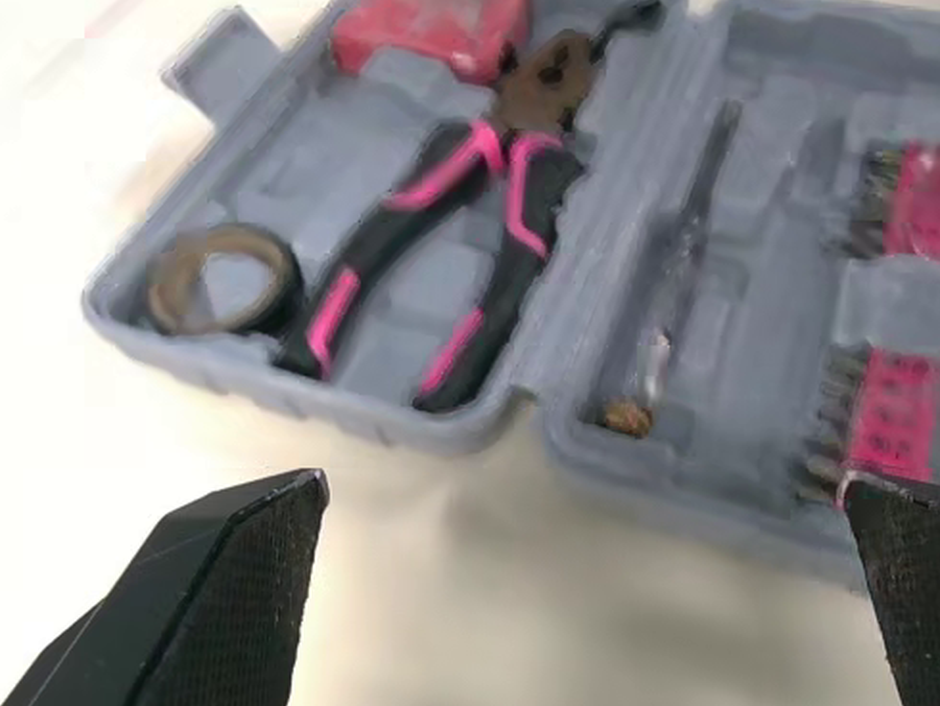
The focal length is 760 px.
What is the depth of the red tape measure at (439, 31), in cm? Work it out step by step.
True size ≈ 6.7 cm
Edge pixels: (332, 31), (526, 31)
Apparent size = 526 − 332 = 194 px
Distance = focal length × true size / apparent size = 760 × 6.7 / 194 = 26.2 cm
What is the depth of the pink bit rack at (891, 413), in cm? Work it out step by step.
True size ≈ 1.8 cm
Edge pixels: (855, 408), (936, 421)
Apparent size = √((936 − 855)² + (421 − 408)²) = 82 px
Distance = focal length × true size / apparent size = 760 × 1.8 / 82 = 16.7 cm
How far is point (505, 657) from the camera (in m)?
0.16
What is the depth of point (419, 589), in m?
0.17
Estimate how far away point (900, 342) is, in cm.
18.0
